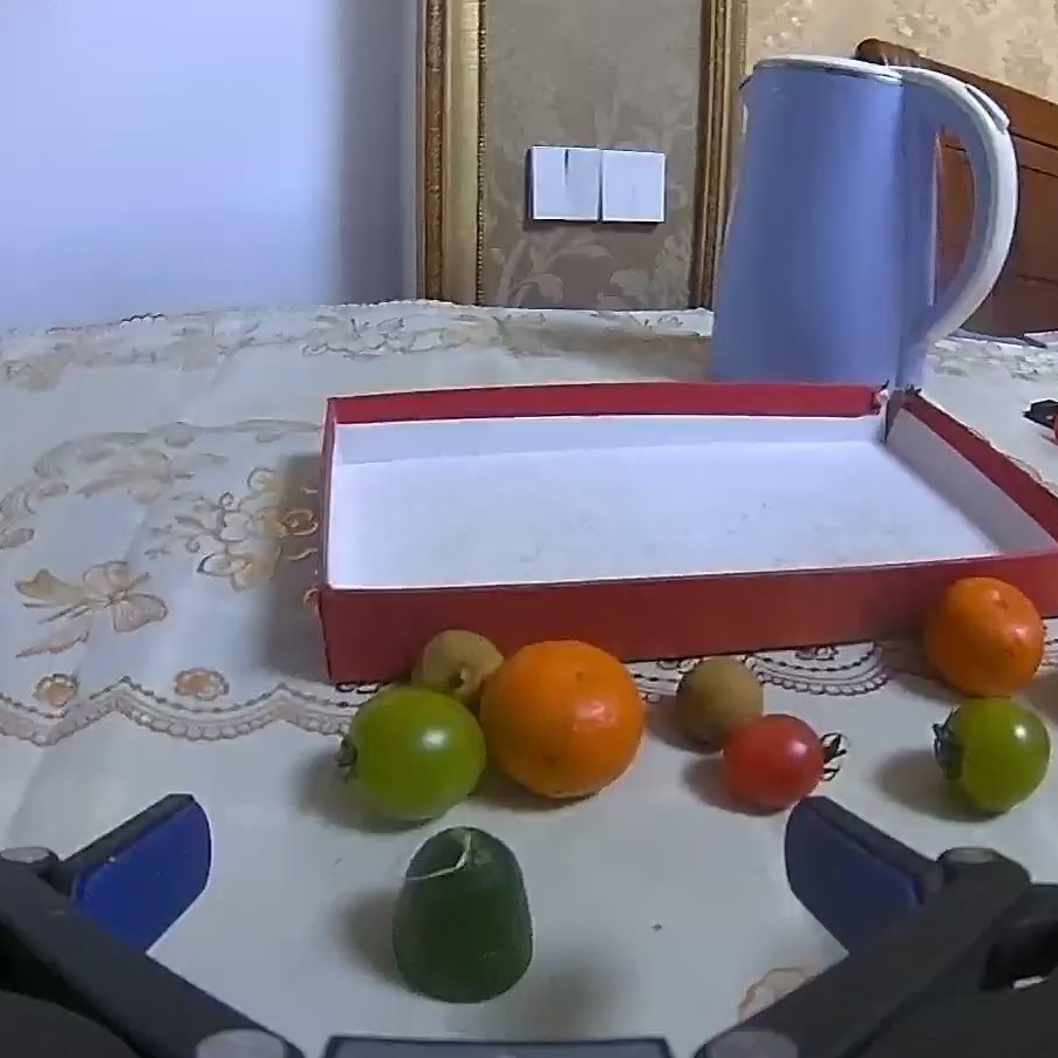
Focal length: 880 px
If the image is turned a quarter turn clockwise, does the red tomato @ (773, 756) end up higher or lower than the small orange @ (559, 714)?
lower

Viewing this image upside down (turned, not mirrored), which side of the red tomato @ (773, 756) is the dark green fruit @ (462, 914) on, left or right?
right

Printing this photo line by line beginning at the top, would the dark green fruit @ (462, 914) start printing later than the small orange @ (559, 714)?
yes

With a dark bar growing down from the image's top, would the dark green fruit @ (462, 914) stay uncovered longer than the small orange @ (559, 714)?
yes

